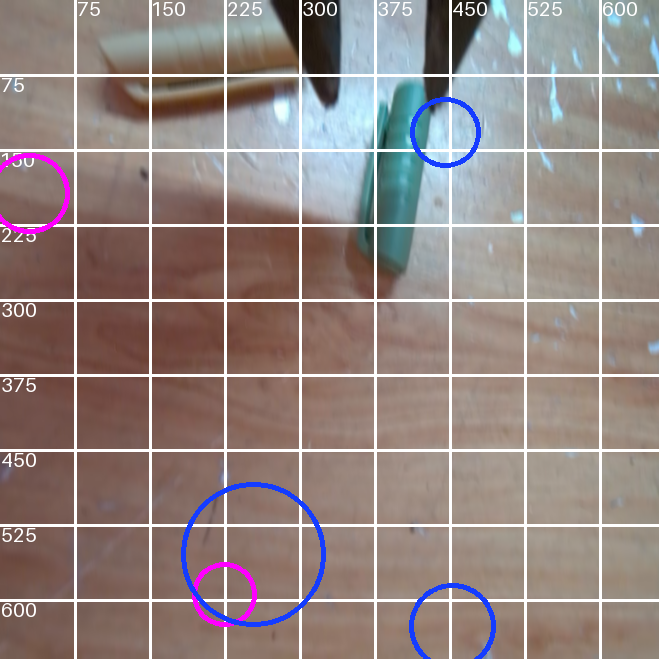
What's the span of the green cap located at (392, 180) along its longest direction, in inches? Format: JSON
{"value_in": 2.3}
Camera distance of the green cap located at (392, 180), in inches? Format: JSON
{"value_in": 4.8}
